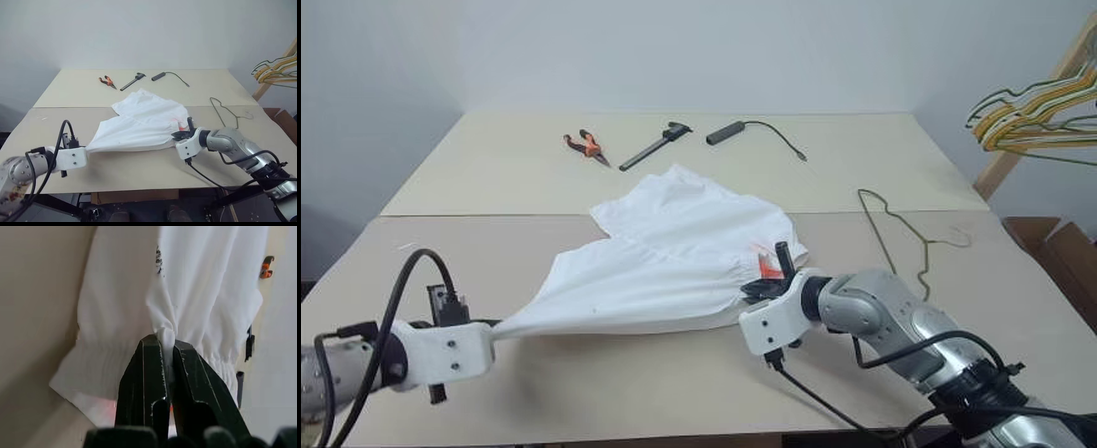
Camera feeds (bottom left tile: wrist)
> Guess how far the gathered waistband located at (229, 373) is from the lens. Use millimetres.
Roughly 135 mm.
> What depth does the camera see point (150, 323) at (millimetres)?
Roughly 90 mm.
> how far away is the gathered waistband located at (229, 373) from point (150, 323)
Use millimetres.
Roughly 75 mm.
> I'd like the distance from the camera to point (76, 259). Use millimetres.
Roughly 98 mm.
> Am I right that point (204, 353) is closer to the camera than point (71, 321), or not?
No.
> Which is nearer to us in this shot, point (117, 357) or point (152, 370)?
Point (152, 370).
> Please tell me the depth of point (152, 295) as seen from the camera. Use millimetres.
Roughly 87 mm.
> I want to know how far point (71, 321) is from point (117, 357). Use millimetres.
Roughly 28 mm.
